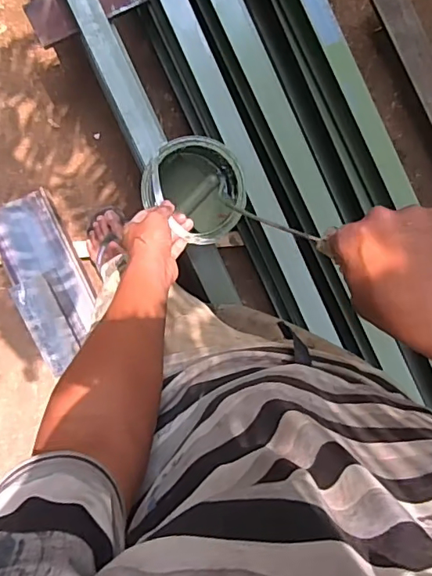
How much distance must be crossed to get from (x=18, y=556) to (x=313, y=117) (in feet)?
3.57

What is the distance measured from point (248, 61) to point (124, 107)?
26.3 cm

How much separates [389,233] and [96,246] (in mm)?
970

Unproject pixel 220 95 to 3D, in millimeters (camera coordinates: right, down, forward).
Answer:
(9, -377, 968)

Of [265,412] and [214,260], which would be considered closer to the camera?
[265,412]

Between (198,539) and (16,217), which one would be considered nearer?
(198,539)

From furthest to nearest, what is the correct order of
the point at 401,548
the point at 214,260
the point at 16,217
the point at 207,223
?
1. the point at 16,217
2. the point at 214,260
3. the point at 207,223
4. the point at 401,548

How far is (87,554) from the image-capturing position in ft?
0.88

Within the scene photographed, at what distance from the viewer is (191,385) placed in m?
0.53

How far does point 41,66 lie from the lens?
4.146 feet

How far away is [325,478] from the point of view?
0.991 ft

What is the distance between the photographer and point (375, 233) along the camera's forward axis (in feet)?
1.14

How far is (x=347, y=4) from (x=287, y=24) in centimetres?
40.7

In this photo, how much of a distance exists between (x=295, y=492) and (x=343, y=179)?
3.327 feet

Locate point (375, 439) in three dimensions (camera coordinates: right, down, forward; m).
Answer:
(0.111, 0.104, 0.361)

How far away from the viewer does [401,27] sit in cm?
124.7

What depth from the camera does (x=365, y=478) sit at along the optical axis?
0.907 ft

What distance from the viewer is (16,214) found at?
1.19 meters

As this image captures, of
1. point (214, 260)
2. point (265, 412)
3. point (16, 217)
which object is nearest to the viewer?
point (265, 412)

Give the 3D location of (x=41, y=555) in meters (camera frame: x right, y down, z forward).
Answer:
(-0.083, 0.127, 0.259)

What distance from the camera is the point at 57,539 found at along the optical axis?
0.27 m

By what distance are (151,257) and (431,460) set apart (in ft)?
1.22

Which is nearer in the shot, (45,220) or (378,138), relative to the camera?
(378,138)
